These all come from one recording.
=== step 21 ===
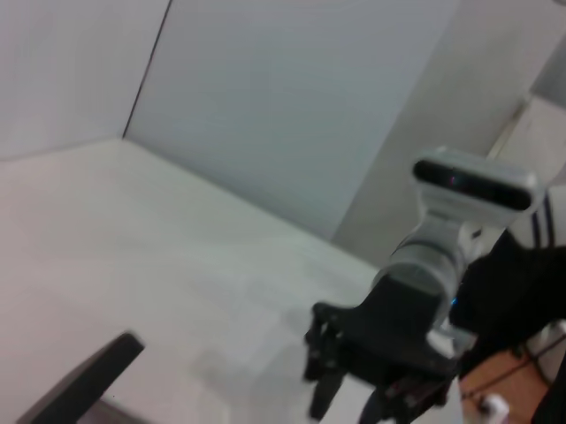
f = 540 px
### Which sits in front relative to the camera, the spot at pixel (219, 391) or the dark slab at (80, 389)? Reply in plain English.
Depth-wise, of the spot at pixel (219, 391) and the dark slab at (80, 389), the nearer is the dark slab at (80, 389).

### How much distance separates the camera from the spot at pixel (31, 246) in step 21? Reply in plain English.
Along the camera's viewing axis, the spot at pixel (31, 246) in step 21 is 50.3 centimeters out.

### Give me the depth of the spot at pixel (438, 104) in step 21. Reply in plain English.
The distance from the camera to the spot at pixel (438, 104) in step 21 is 171.8 centimeters.

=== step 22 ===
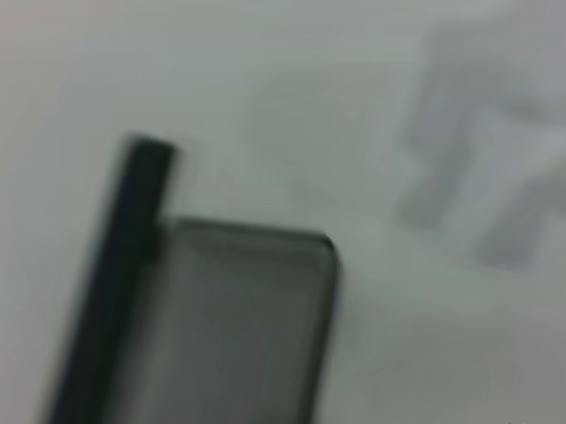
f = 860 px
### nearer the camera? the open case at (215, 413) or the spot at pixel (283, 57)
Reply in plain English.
Of the open case at (215, 413) and the spot at pixel (283, 57), the one in front from the camera's view is the open case at (215, 413).

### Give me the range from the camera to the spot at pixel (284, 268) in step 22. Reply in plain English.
The spot at pixel (284, 268) in step 22 has a depth from the camera of 29.8 centimeters.

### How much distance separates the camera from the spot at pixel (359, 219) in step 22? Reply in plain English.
Measured from the camera, the spot at pixel (359, 219) in step 22 is 30.8 centimeters away.

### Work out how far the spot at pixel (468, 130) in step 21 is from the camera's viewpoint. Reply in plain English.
The range from the camera to the spot at pixel (468, 130) in step 21 is 174.7 centimeters.

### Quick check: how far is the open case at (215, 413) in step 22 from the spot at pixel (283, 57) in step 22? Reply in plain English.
The open case at (215, 413) in step 22 and the spot at pixel (283, 57) in step 22 sit about 14.3 centimeters from each other.

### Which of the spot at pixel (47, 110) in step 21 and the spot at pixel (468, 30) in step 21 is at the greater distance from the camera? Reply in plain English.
As for the spot at pixel (47, 110) in step 21 and the spot at pixel (468, 30) in step 21, the farther away is the spot at pixel (468, 30) in step 21.

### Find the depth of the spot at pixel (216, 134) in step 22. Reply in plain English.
The camera sees the spot at pixel (216, 134) in step 22 at a depth of 33.4 centimeters.

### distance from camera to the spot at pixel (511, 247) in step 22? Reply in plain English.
The estimated depth of the spot at pixel (511, 247) in step 22 from the camera is 29.3 centimeters.

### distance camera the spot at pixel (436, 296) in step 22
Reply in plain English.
The spot at pixel (436, 296) in step 22 appears at a camera distance of 29.1 centimeters.

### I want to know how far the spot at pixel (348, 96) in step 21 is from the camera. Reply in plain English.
The estimated depth of the spot at pixel (348, 96) in step 21 from the camera is 81.9 centimeters.

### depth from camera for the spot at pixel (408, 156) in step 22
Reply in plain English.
The depth of the spot at pixel (408, 156) in step 22 is 31.4 centimeters.

